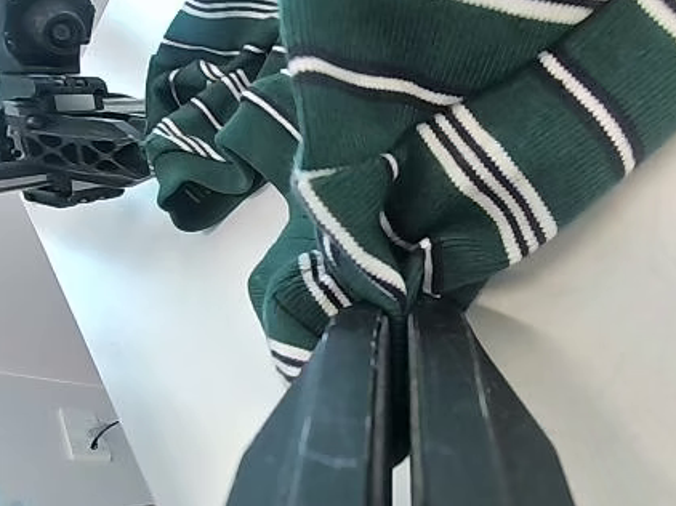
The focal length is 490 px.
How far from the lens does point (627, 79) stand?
83 millimetres

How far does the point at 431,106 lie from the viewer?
93 mm

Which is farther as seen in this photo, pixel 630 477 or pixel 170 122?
pixel 170 122

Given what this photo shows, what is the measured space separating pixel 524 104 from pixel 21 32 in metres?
0.265

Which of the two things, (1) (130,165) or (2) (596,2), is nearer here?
(2) (596,2)

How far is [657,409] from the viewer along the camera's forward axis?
0.251ft

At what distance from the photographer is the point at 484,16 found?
3.34 inches

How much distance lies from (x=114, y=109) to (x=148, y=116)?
0.044m

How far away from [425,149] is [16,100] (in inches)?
9.70

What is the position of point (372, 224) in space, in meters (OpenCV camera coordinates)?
(0.006, -0.005, 0.090)

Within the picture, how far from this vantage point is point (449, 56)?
88 millimetres

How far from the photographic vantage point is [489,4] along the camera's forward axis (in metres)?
0.084

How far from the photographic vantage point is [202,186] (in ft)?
0.727

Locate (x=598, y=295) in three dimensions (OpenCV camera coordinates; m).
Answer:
(0.048, 0.008, 0.085)

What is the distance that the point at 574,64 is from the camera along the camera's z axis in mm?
84

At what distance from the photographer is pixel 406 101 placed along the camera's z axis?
92 mm

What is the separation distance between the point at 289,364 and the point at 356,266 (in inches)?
1.21

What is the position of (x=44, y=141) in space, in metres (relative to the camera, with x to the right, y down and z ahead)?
(-0.142, -0.053, 0.260)

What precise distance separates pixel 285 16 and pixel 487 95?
0.038 metres

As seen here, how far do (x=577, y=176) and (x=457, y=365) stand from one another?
4.5cm

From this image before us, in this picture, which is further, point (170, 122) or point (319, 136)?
point (170, 122)
